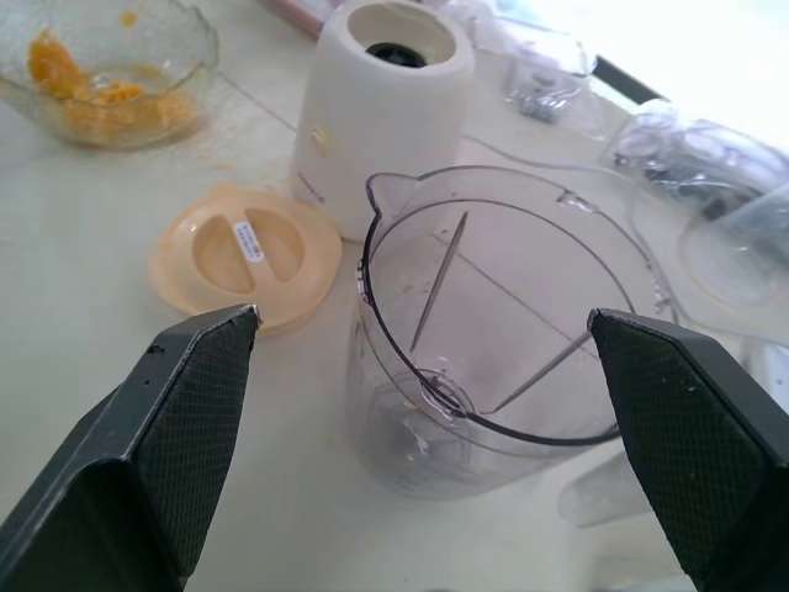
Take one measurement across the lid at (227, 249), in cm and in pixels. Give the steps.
Physical span ~ 12.1 cm
Edge pixels: (172, 224), (324, 294)
Span in the image = sqrt((324 - 172)**2 + (294 - 224)**2) = 167 px
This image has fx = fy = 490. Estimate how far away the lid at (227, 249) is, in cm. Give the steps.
Distance = focal length * physical span / span in the image = 490 * 12.1 / 167 = 35.5 cm
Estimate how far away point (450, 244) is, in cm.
23.2
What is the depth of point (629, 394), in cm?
8.6
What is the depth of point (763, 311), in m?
0.47
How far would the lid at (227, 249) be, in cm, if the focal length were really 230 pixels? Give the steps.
Distance = focal length * physical span / span in the image = 230 * 12.1 / 167 = 16.7 cm
